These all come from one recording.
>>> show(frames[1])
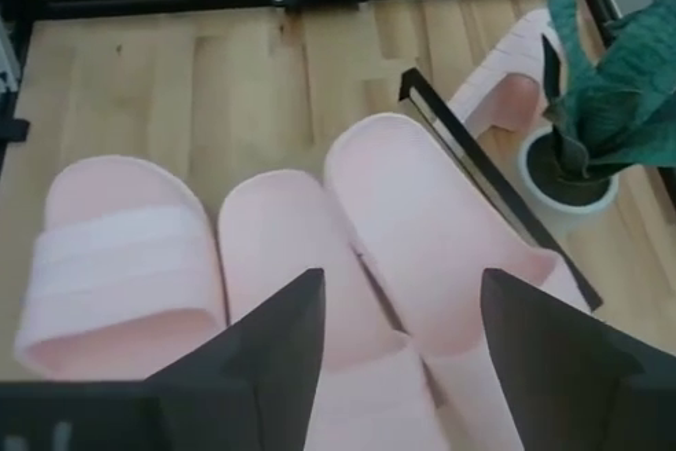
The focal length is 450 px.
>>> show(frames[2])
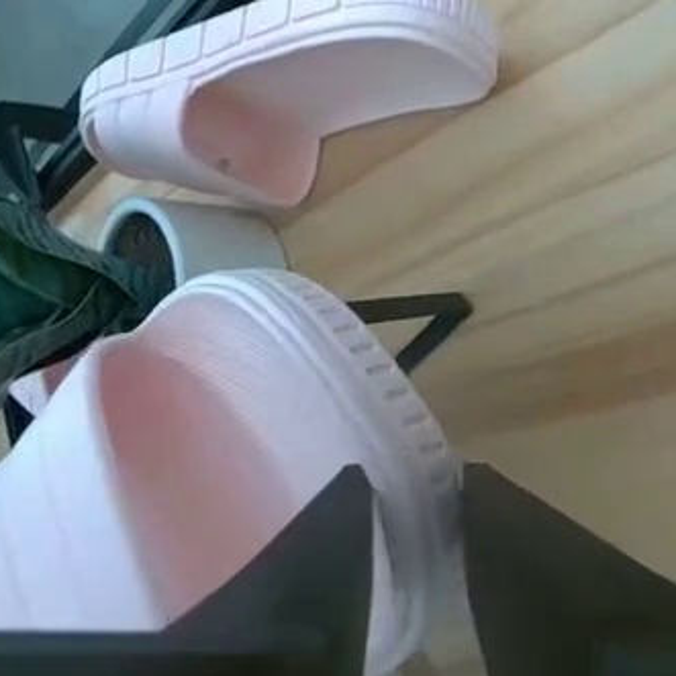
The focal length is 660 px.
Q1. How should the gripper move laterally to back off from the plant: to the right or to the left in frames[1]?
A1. left

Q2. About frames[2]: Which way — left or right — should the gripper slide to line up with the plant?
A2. left

